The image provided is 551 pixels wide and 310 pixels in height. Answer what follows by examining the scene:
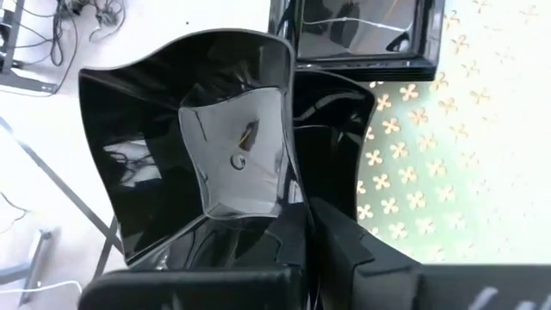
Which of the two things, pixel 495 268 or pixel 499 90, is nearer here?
pixel 495 268

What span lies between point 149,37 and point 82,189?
1156 millimetres

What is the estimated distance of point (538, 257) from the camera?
21.4 cm

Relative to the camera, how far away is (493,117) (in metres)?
0.23

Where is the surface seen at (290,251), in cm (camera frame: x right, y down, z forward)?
(0.3, 2.2, 6.5)

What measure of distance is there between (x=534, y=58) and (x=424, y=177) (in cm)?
12.2

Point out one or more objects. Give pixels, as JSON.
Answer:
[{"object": "square black plate", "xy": [202, 137]}]

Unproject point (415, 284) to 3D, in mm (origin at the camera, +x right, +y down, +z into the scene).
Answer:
(18, 17, 36)

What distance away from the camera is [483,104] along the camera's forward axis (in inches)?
9.03

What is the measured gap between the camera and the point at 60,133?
2.06 metres

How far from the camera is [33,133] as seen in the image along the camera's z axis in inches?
88.27

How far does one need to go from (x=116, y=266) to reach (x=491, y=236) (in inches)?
80.98

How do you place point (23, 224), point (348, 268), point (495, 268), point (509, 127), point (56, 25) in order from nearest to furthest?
point (495, 268) < point (348, 268) < point (509, 127) < point (56, 25) < point (23, 224)

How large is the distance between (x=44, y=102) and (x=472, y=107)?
9.184 ft

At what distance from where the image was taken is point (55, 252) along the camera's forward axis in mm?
2092

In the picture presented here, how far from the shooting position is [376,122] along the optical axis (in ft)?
0.88

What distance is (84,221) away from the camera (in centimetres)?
192.2

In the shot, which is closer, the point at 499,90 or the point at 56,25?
the point at 499,90
